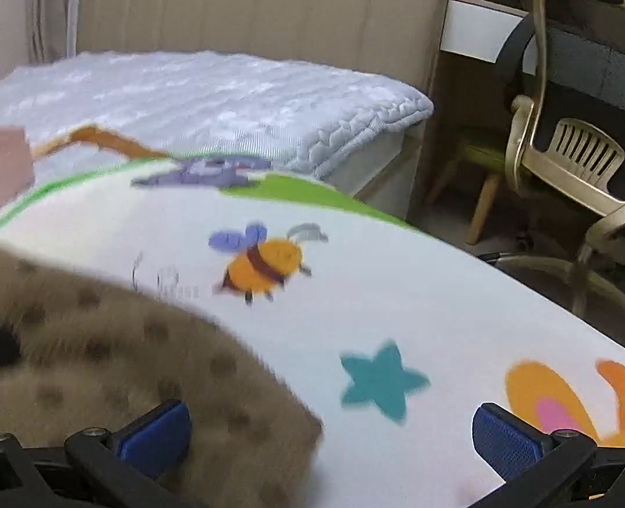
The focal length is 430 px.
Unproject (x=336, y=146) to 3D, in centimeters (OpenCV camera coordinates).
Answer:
(3.3, -15.4, 60.8)

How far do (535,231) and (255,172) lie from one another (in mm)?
1241

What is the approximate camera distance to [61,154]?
1.516 feet

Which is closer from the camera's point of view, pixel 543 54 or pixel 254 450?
pixel 254 450

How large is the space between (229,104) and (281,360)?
569 mm

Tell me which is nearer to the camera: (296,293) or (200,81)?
(296,293)

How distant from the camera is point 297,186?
36.1cm

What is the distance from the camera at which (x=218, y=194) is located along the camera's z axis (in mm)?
327

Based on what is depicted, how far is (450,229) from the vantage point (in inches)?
57.46

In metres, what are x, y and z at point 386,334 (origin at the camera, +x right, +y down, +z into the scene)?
(0.038, 0.041, 0.220)

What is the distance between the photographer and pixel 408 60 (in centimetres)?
105.3

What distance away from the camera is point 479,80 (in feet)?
3.996

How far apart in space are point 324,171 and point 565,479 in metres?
0.539

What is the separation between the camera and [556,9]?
30.74 inches

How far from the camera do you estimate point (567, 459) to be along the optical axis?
0.220 feet

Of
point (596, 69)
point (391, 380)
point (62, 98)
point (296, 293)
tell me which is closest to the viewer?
point (391, 380)

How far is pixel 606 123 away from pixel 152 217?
3.232 feet

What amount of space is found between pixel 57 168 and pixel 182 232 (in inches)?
10.18

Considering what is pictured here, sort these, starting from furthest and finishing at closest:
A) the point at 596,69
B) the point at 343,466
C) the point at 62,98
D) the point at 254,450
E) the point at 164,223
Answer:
1. the point at 596,69
2. the point at 62,98
3. the point at 164,223
4. the point at 343,466
5. the point at 254,450

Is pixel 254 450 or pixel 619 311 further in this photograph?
pixel 619 311

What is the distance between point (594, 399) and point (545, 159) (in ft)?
2.835

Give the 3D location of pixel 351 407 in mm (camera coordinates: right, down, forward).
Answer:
(17, 67, 183)

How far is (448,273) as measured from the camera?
267 millimetres
